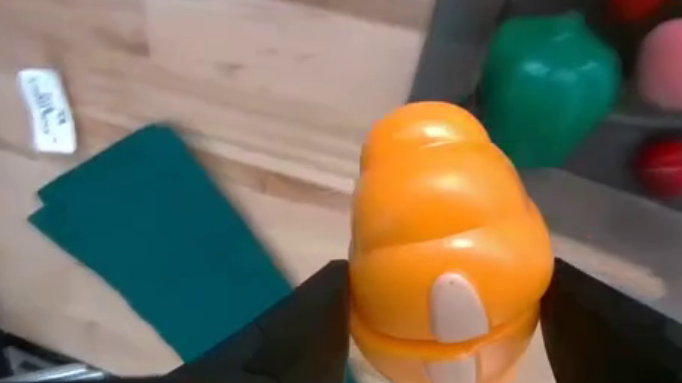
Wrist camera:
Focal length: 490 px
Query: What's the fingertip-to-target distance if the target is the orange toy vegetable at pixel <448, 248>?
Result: 1.0 in
